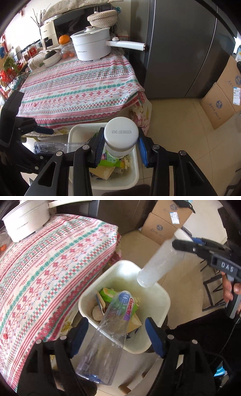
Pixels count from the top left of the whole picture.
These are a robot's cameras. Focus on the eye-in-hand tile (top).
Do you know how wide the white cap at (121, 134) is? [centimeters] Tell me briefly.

To fit around the white cap at (121, 134), the fingers should spread 3.9 centimeters.

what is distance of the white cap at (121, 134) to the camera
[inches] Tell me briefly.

From the lens, the white cap at (121, 134) is about 3.9 inches away.

